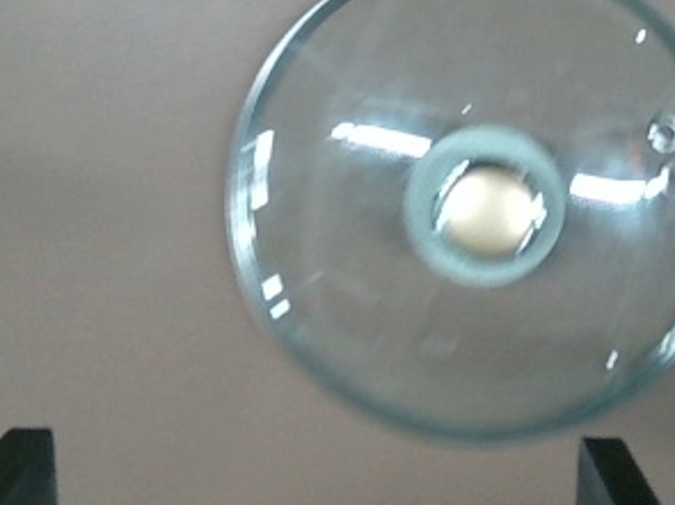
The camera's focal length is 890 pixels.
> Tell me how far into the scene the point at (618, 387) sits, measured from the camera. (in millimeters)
That's 437 mm.
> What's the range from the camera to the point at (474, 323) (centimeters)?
About 43.9 cm from the camera.
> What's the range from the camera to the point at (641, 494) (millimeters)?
Depth: 133 mm.
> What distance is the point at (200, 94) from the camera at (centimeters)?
The point at (200, 94) sits about 43.3 cm away.
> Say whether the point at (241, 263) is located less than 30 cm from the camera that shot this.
no
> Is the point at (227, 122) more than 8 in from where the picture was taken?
yes
